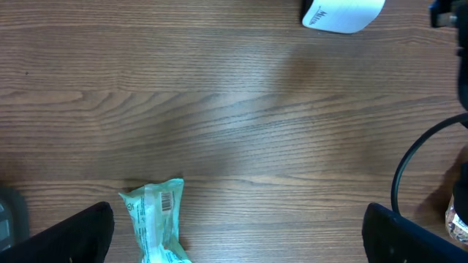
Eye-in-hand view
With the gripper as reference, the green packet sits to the left.
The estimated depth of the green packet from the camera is 309 millimeters.
